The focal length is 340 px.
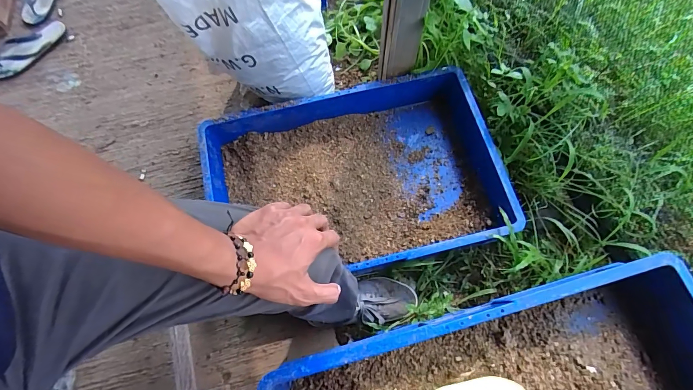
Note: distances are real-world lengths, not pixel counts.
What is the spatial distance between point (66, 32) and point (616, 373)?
5.665 ft

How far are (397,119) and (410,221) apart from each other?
0.308 m

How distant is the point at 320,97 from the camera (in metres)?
0.900

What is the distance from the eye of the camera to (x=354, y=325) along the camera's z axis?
0.821 meters

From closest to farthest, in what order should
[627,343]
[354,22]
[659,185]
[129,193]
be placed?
[129,193] < [627,343] < [659,185] < [354,22]

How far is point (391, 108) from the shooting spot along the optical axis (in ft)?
3.307

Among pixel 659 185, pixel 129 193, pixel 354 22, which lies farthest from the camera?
pixel 354 22

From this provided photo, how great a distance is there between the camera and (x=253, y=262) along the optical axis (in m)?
0.329

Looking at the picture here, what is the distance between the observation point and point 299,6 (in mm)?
771

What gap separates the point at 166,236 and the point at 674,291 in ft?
2.535

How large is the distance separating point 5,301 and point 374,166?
2.495ft

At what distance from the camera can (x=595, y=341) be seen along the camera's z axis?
62.0 centimetres

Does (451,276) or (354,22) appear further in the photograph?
(354,22)

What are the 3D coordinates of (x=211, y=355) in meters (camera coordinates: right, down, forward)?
(-0.316, 0.376, 0.806)

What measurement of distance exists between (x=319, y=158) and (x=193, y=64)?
1.762 ft

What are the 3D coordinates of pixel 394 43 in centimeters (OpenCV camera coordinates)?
(11.9, -37.7, 85.8)

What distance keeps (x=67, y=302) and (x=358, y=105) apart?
0.784 metres

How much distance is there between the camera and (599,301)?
642 mm

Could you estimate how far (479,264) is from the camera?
0.860m

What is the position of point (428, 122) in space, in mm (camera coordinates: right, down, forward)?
(237, -209, 995)

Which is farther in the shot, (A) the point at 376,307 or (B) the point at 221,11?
(A) the point at 376,307

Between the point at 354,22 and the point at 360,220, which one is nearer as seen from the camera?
the point at 360,220

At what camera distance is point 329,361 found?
52.7 cm
